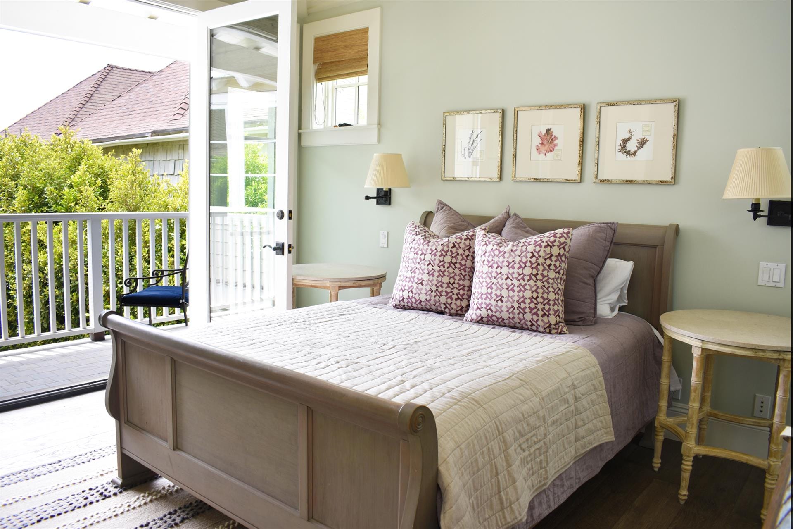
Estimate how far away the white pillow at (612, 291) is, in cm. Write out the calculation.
Endpoints: (617, 258), (607, 318)
Physical size: about 28.3 cm
Size in pixels = sqrt((617 - 607)^2 + (318 - 258)^2) = 61 px
Focal length: about 580 px
Depth = focal length * physical size / size in pixels = 580 * 28.3 / 61 = 269.1 cm
